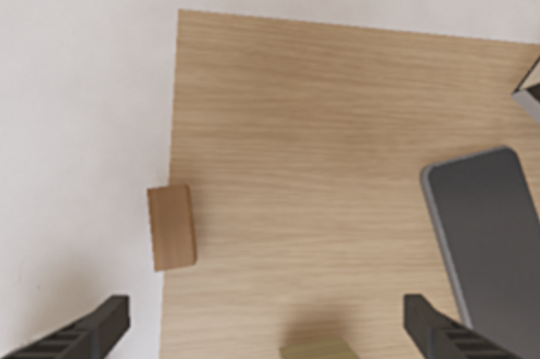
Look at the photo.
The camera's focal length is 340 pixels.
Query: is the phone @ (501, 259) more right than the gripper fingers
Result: Yep.
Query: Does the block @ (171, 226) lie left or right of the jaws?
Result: Left, that's it.
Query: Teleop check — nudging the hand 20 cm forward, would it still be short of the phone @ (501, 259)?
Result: Nope.
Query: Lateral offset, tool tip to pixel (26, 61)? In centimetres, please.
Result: Looks like 13.4 cm to the left.
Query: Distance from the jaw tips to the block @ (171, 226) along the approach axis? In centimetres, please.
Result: The block @ (171, 226) is 4.2 cm ahead.
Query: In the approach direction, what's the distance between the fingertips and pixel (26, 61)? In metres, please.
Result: 0.068 m more.
